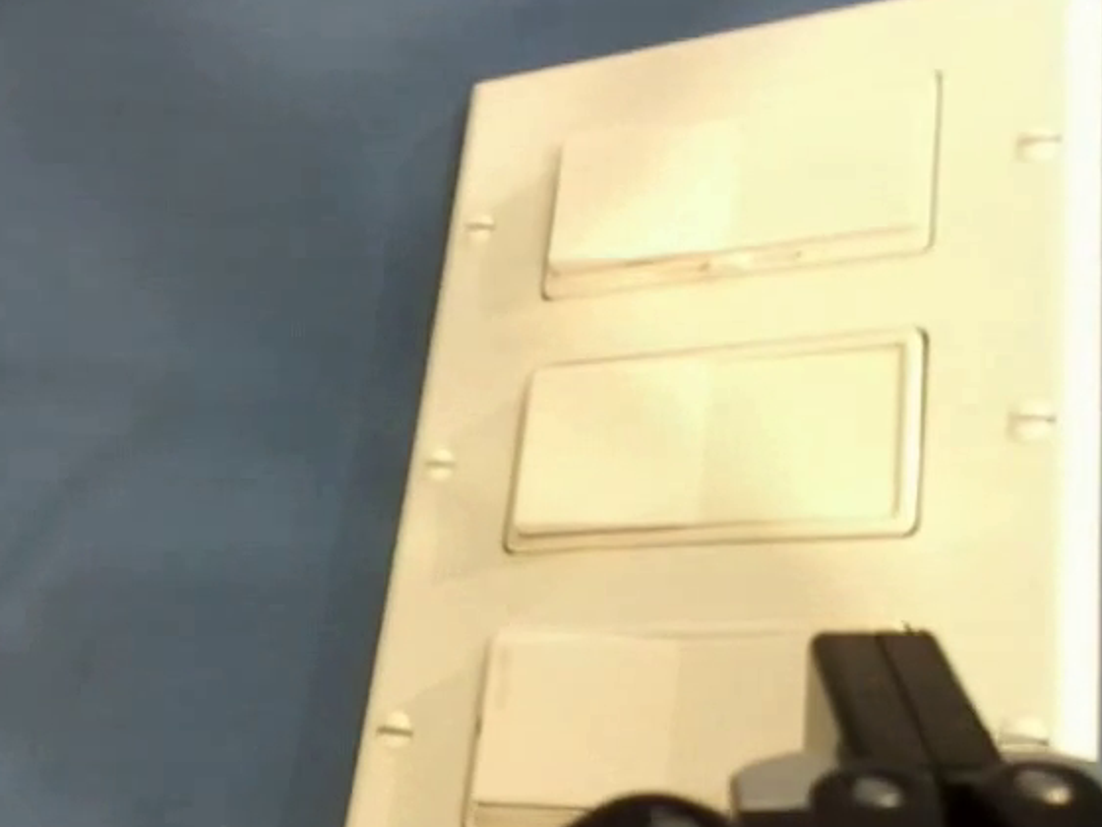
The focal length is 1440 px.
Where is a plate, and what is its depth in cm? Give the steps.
Position in the image: (703, 587)
Opposite edges: (411, 456), (1100, 461)
Size in the image = √((1100 − 411)² + (461 − 456)²) = 689 px
Actual size ≈ 10.9 cm
Distance from the camera = focal length × actual size / size in the image = 1440 × 10.9 / 689 = 22.8 cm
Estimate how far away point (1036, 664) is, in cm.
18.7
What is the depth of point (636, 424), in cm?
22.3
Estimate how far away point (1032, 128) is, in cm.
21.5
